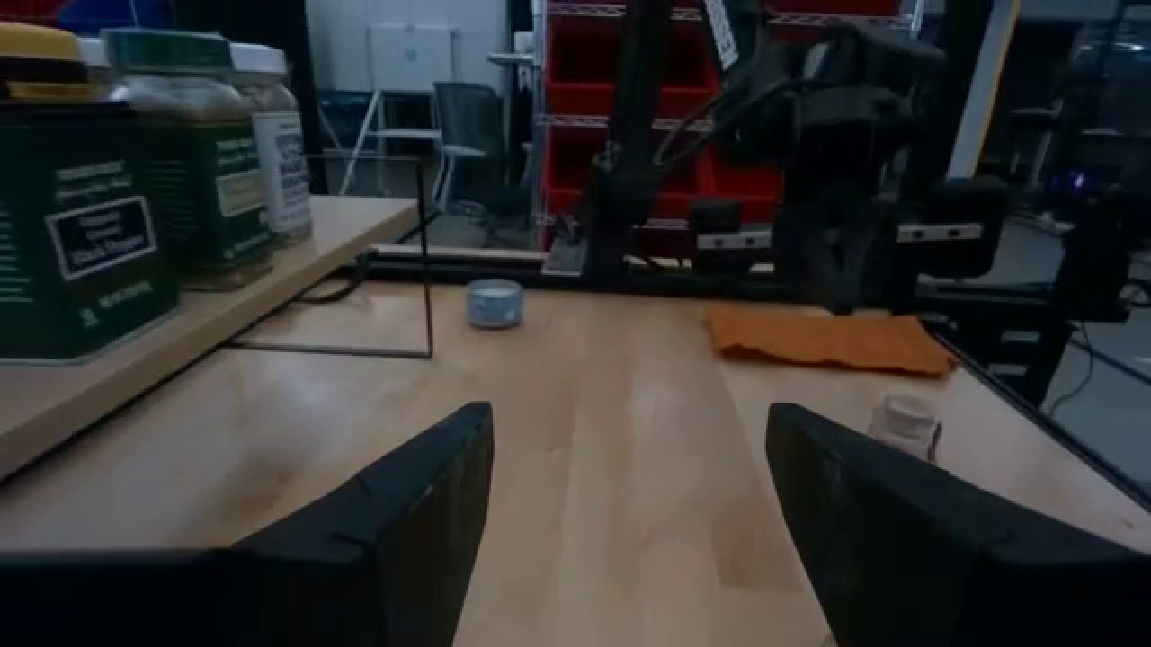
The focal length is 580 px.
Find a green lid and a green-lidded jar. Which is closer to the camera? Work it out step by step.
Green lid: pixel (146, 51), depth ≈ 24.0 cm
Green-lidded jar: pixel (85, 272), depth ≈ 20.1 cm
Depths: 20.1 < 24.0
Closer: green-lidded jar
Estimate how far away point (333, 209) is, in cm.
45.9
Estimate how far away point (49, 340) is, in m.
0.196
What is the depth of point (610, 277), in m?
0.761
